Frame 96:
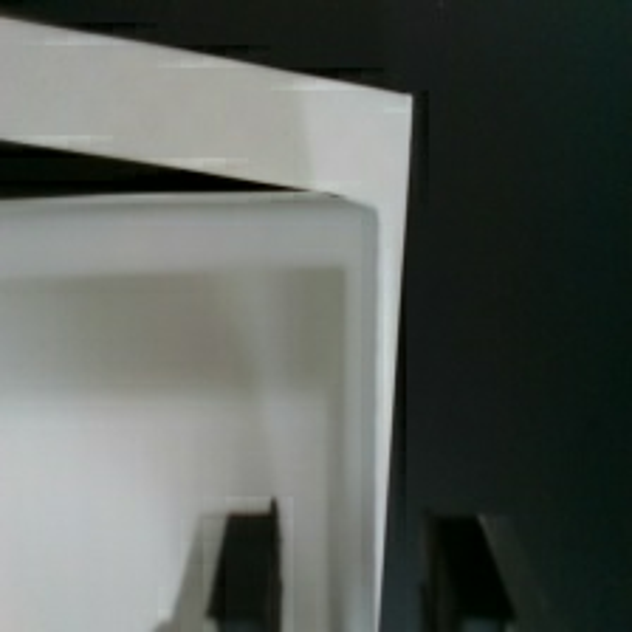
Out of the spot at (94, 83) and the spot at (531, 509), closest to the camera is the spot at (94, 83).
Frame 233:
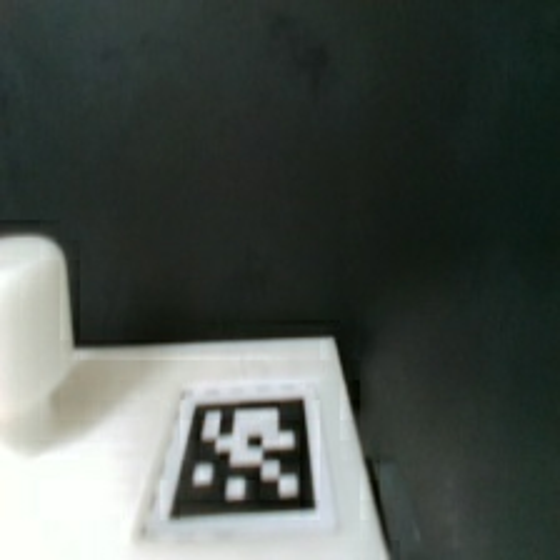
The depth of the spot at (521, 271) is 9.2cm.
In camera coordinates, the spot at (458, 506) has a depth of 10.1cm.
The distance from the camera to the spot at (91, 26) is 8.3cm.
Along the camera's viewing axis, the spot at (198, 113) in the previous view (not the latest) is 14.0cm out.
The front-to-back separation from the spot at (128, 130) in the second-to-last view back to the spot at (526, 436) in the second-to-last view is 5.2cm.
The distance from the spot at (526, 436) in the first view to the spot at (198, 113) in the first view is 15.0cm.
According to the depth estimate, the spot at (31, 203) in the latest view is 8.9cm from the camera.
